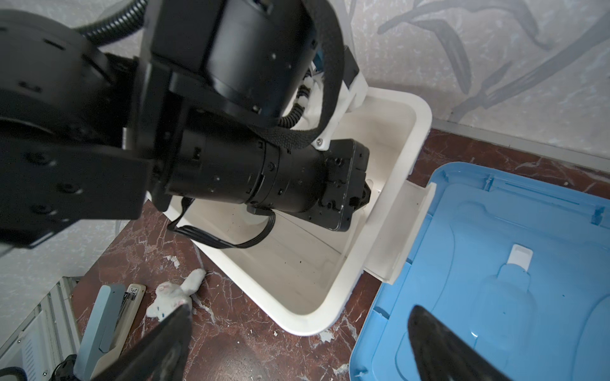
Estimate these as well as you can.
Given the fingertips' 10 cm straight-line range, does the white bin at <299, 271> lie out of range?
a. Yes b. No
Answer: a
Versus the blue lid at <532, 318>, is the white bin at <299, 271> further right or further left in the image?
a. left b. right
Answer: a
Should the gripper move down or up in the image to line up with the blue lid at <532, 318>?
a. down b. up
Answer: a
